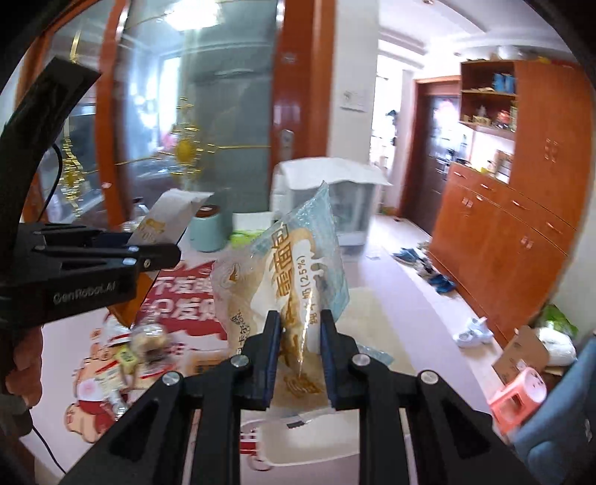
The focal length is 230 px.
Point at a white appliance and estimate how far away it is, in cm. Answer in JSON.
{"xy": [354, 184], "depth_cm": 57.7}
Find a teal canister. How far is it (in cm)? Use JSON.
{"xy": [205, 228], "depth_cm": 66.4}
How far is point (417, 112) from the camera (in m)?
2.318
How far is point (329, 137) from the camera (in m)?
0.654
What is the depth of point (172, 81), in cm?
50.0
